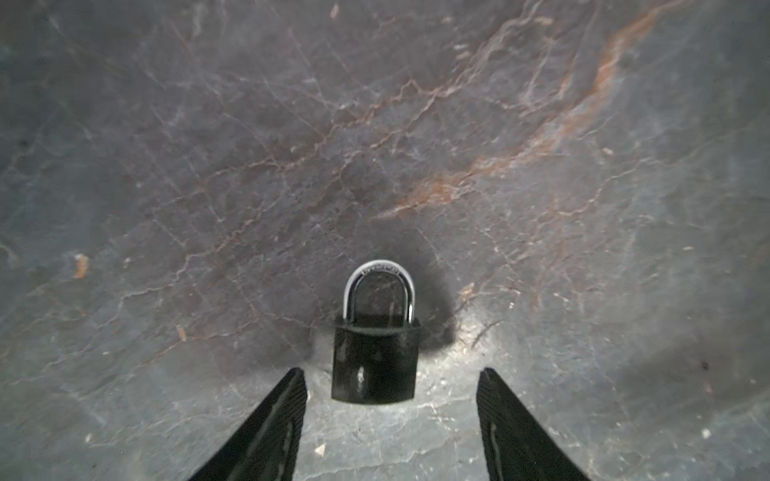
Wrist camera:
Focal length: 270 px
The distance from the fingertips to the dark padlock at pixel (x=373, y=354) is 0.5 inches.
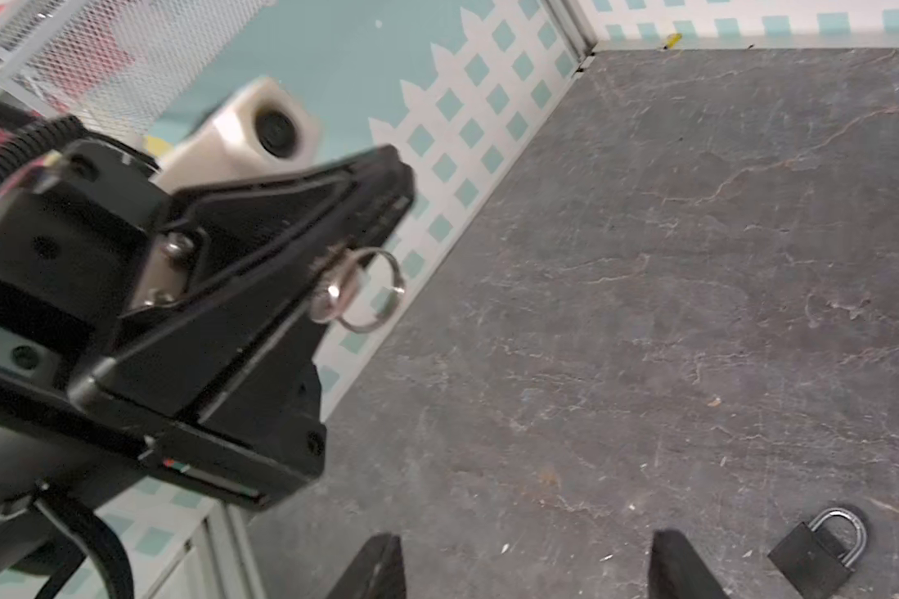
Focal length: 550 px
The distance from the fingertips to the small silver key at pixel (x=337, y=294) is 3.1 inches.
